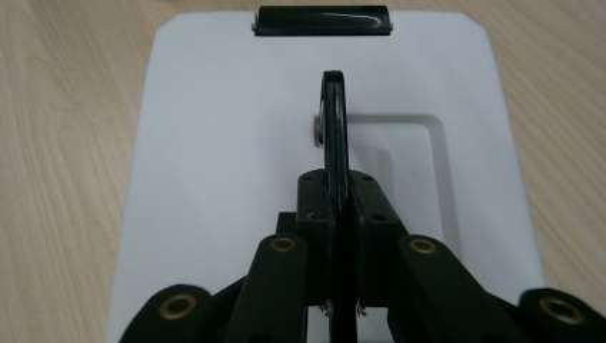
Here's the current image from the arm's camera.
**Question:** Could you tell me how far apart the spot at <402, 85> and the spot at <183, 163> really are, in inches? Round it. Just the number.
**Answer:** 4

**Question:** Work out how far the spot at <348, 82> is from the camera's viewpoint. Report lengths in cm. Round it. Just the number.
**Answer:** 15

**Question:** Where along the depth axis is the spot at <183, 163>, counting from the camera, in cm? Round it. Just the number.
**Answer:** 14

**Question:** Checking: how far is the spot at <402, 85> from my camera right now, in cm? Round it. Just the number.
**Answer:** 15

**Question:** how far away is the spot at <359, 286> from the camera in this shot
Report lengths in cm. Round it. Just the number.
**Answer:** 8

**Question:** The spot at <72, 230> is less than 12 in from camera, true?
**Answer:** Yes

